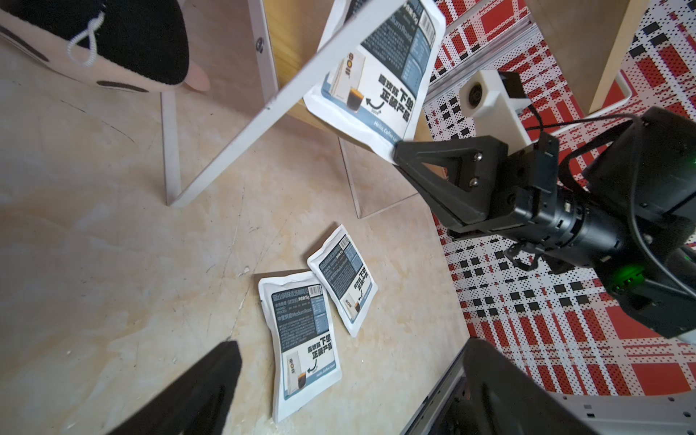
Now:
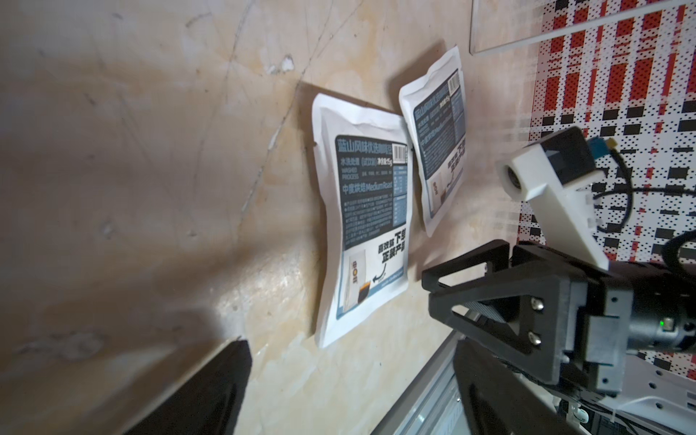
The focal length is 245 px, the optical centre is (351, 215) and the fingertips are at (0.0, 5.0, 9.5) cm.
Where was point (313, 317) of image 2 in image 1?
[271, 403]
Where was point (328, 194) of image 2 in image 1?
[271, 324]
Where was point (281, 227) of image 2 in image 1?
[247, 347]
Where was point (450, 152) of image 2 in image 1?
[354, 279]
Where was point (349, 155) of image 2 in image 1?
[279, 301]
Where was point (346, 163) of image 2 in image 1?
[278, 305]
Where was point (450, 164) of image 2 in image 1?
[356, 285]
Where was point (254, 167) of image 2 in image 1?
[232, 319]
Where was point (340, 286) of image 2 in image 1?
[283, 376]
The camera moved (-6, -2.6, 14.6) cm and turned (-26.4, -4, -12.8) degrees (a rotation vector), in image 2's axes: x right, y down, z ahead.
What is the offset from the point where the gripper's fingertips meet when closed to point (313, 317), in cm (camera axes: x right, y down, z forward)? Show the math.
Same point in image 1: (271, 403)
Lens distortion: small, but non-square pixels can throw off triangulation
Depth by eye ≈ 13.8 cm
Right of the camera ≈ -2.1 cm
Down from the camera ≈ 5.4 cm
Offset = (right, down, depth) − fingertips = (-2.1, 5.4, 13.8) − (0.0, 5.0, 9.5) = (-2.1, 0.4, 4.3) cm
Is that point where the fingertips would close? no
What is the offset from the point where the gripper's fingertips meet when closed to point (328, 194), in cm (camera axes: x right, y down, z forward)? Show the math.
Same point in image 1: (271, 324)
Lens distortion: small
With the camera's turn undone = (271, 324) rotated by (26.4, 4, 12.8) degrees = (287, 188)
Shift in x = 287 − 328 = -41 px
Pixels from centre = 287 − 351 = -64 px
Depth = (focal length × move right − pixels from centre × move ahead) / shift = (245 × (-6) − (-64) × 14.6) / (-41) = (-1470 − (-934.4)) / (-41) = -535.6 / (-41) = 13.1 cm
Right of the camera = (x − centre x) × depth / focal length = (328 − 351) × 13.1 / 245 = -1.2 cm
Down from the camera = (y − centre y) × depth / focal length = (194 − 215) × 13.1 / 245 = -1.1 cm
Offset = (right, down, depth) − fingertips = (-1.2, -1.1, 13.1) − (0.0, 5.0, 9.5) = (-1.2, -6.1, 3.6) cm
Is that point where the fingertips would close? no
